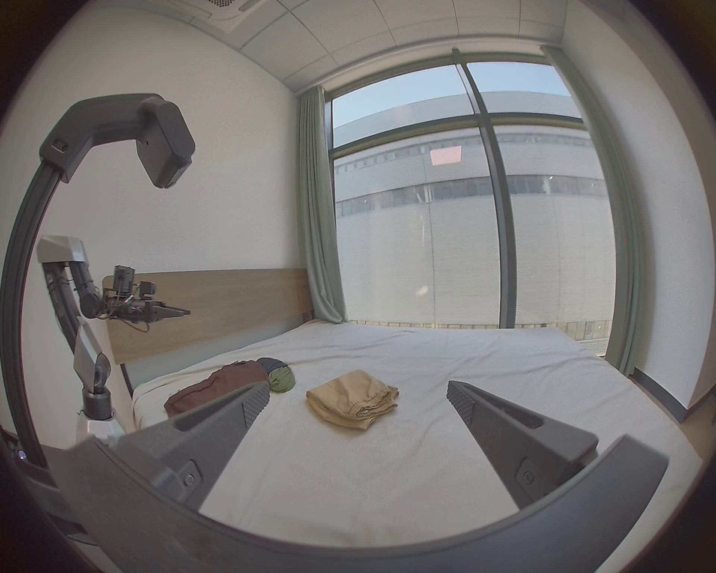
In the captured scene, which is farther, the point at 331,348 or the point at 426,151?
the point at 426,151

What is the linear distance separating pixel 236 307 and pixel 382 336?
0.959m

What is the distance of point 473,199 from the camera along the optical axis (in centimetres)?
127.4

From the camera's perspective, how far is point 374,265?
1635 millimetres

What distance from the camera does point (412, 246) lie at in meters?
1.506

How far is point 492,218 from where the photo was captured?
1231mm

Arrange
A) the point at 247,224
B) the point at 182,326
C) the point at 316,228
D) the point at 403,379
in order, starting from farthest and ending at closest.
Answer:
1. the point at 316,228
2. the point at 247,224
3. the point at 182,326
4. the point at 403,379

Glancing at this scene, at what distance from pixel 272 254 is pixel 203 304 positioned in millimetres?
670

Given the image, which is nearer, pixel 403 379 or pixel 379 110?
pixel 403 379

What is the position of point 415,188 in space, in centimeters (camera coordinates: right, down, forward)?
(48.8, -81.3, 145.3)

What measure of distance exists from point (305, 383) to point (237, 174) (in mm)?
1420

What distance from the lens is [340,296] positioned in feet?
5.356

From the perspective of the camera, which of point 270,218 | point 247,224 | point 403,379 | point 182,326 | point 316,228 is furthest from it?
point 316,228

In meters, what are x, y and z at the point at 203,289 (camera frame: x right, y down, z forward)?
(-0.859, 0.013, 0.905)

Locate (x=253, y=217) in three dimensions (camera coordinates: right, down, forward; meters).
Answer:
(-0.767, -0.517, 1.278)

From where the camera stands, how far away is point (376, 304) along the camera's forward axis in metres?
1.650

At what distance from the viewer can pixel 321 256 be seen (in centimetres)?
162.3

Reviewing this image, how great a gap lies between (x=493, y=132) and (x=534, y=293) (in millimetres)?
1219

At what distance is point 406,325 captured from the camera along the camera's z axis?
1558 millimetres

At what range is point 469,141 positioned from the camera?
3.983 ft

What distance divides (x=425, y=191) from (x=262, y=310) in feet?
5.075

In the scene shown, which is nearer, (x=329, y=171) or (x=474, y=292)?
(x=474, y=292)

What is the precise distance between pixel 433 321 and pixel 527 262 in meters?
0.833
